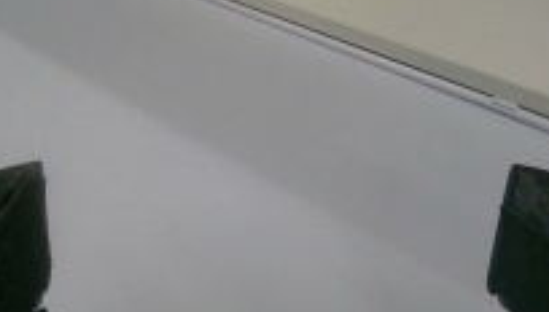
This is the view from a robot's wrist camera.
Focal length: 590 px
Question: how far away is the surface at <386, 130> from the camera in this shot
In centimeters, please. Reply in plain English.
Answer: The camera sees the surface at <386, 130> at a depth of 24.1 cm.

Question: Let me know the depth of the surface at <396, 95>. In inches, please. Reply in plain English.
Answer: The surface at <396, 95> has a depth from the camera of 10.1 in.

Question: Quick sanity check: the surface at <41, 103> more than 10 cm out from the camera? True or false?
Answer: True

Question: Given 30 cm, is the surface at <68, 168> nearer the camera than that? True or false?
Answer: True

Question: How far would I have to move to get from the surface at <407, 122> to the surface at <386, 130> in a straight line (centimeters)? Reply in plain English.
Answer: The distance from the surface at <407, 122> to the surface at <386, 130> is 1.0 cm.

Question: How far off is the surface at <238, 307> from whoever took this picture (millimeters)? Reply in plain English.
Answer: The distance from the camera to the surface at <238, 307> is 186 mm.

